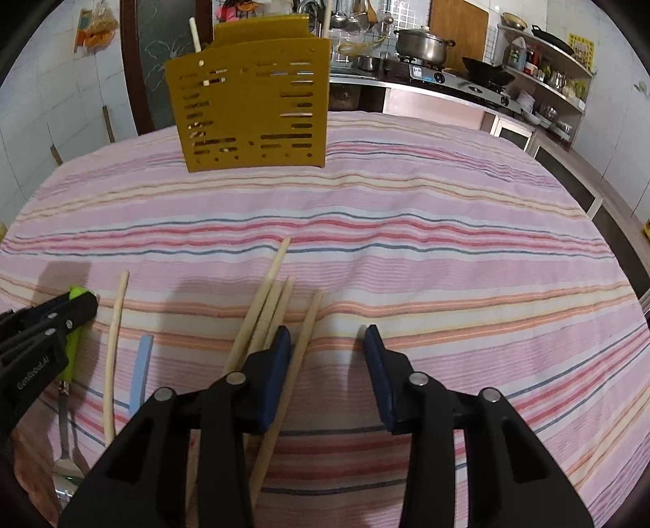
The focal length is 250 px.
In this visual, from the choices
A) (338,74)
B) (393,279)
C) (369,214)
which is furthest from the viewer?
(338,74)

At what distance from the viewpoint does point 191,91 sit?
0.537 feet

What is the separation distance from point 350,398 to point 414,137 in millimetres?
320

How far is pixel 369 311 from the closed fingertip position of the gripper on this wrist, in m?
0.026

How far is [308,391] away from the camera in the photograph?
10.5cm

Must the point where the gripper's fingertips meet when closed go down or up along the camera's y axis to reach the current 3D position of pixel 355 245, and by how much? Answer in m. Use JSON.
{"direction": "up", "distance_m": 0.051}

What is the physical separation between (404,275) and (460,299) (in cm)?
4.0

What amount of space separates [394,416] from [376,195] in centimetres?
17.1

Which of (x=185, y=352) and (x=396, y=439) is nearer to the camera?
(x=396, y=439)

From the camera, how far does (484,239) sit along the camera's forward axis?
17.5cm

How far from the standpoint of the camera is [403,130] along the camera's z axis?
11.91 inches

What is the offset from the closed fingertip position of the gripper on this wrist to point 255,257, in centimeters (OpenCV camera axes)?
(-4.5, -4.3, 2.5)

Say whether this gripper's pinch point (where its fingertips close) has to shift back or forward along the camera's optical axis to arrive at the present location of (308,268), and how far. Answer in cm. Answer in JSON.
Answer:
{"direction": "forward", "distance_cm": 2.0}

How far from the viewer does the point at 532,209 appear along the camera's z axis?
0.703 ft

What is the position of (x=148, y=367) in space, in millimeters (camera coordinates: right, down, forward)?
(-96, 55, 102)

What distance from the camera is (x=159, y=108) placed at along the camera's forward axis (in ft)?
3.598

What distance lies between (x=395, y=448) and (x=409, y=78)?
1154 mm

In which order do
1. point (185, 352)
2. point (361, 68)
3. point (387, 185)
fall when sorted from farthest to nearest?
point (361, 68)
point (387, 185)
point (185, 352)

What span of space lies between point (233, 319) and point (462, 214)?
0.197m

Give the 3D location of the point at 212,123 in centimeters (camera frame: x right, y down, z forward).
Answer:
(-10.9, -13.8, 19.4)

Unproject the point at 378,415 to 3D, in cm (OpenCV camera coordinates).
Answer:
(2.4, 6.8, 9.8)

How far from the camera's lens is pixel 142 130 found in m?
1.167

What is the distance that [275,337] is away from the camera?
10.7 centimetres

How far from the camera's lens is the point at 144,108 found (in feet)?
3.456

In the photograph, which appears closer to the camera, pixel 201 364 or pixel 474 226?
pixel 201 364

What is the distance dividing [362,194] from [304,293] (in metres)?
0.104
